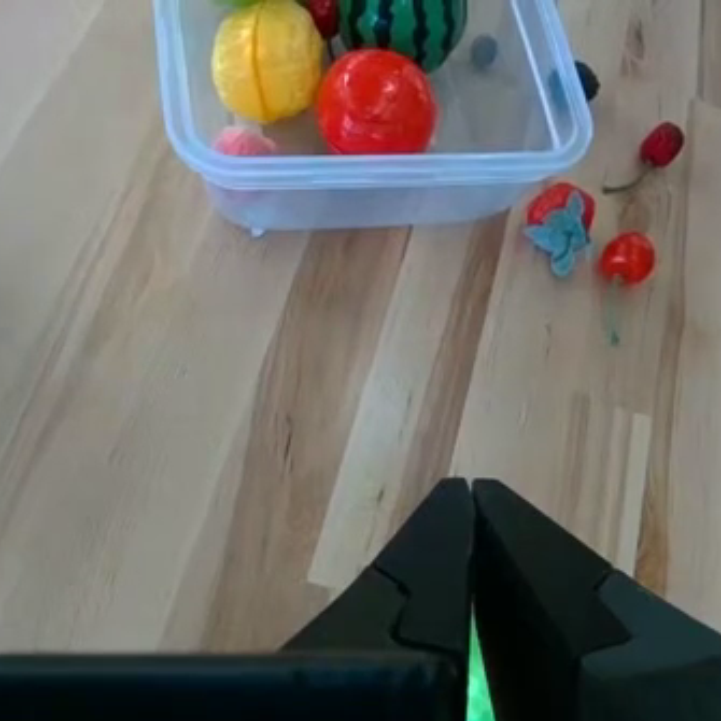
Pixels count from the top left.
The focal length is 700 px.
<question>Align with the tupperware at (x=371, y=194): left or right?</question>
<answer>left</answer>
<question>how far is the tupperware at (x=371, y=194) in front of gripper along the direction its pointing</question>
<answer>20 centimetres</answer>
